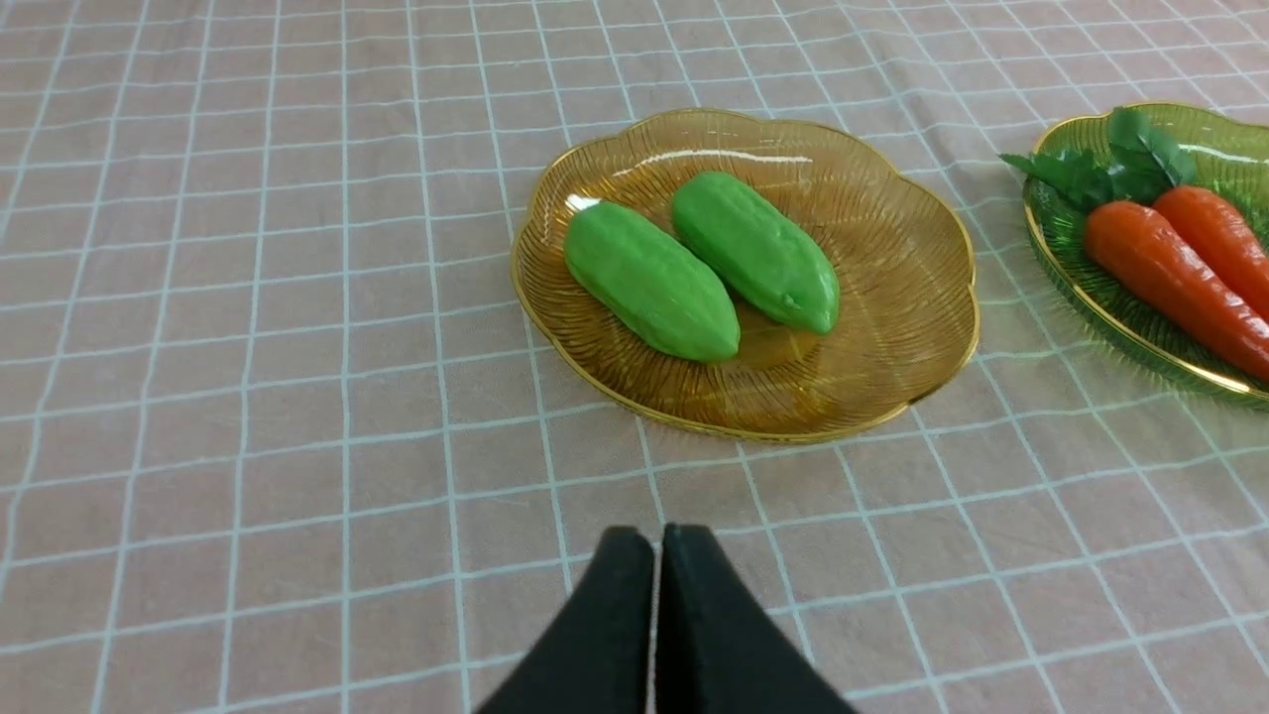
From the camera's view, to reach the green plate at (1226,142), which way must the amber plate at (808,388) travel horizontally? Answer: right
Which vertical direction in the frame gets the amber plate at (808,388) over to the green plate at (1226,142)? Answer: up
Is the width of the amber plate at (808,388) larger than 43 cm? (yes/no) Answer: No
